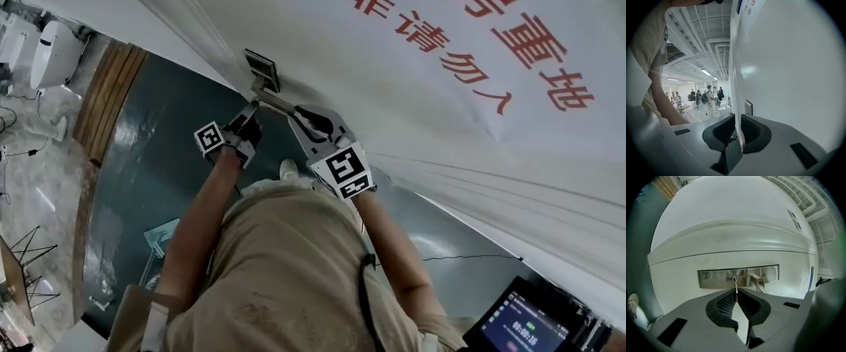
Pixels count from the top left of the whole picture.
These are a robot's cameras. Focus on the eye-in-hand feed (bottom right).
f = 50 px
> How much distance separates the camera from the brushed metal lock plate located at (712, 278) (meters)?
I'd estimate 0.165 meters.
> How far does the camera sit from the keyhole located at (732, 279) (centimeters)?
Close to 16.7 centimeters.
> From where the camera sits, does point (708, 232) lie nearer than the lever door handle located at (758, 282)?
no
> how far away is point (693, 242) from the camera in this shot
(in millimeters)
I'd estimate 155 millimeters.
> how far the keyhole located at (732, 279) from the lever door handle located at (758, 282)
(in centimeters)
roughly 8.2 centimeters
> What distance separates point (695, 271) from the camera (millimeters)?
It's 164 millimeters away.
